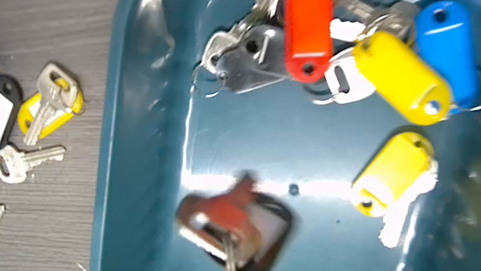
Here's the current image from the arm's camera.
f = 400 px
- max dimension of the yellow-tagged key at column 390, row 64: 1.9 in
